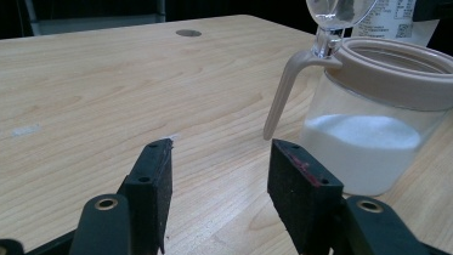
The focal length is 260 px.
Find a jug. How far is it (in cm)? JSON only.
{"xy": [381, 101], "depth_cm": 15.2}
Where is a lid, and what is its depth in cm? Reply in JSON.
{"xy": [398, 73], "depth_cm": 14.2}
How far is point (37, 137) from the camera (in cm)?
22.3
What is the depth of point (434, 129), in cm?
16.4
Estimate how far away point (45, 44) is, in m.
0.40
